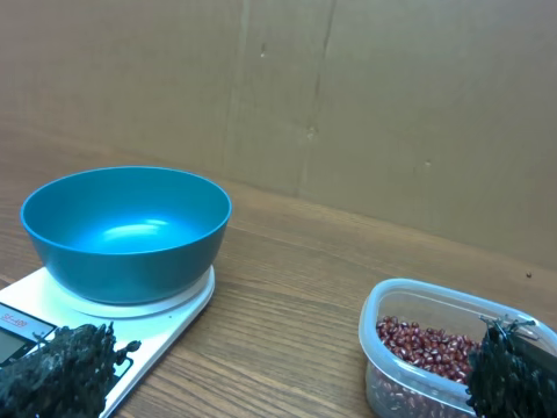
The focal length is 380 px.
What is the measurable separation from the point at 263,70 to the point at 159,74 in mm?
197

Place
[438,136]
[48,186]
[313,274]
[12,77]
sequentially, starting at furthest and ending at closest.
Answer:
[12,77], [438,136], [313,274], [48,186]

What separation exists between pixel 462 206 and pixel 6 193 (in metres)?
0.659

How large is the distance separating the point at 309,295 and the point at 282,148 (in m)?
0.298

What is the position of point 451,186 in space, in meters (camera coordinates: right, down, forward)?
(0.267, -0.035, 0.563)

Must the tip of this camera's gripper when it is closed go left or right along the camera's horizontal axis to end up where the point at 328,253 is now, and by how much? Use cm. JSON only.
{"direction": "right", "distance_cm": 6.3}

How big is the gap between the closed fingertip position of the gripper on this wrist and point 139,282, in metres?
0.223

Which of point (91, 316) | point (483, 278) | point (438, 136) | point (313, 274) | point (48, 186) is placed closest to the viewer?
point (91, 316)

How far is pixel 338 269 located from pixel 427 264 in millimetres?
138

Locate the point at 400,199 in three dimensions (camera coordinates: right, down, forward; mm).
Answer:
(198, -16, 597)

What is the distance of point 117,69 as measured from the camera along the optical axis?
69.3cm

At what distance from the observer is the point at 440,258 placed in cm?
52.9

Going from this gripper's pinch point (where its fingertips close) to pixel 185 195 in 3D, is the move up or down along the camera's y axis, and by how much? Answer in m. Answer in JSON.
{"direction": "up", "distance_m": 0.049}

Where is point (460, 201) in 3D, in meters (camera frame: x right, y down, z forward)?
(0.281, -0.012, 0.566)

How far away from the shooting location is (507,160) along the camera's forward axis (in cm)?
52.4

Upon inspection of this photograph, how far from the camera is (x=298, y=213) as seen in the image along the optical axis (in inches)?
23.72

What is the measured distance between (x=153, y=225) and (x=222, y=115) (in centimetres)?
30.3

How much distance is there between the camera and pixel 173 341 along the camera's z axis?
0.318 m

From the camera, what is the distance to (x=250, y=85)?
61.9 centimetres

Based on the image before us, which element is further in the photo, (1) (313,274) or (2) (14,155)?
(2) (14,155)

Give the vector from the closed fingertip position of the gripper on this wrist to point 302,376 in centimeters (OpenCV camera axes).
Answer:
(1.5, 10.7, 22.1)

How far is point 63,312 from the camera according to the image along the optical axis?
31.6 cm

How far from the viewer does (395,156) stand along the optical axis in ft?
1.896

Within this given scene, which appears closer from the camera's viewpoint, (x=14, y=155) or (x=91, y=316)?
(x=91, y=316)

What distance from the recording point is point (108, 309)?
30.9 cm

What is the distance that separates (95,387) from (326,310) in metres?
0.329
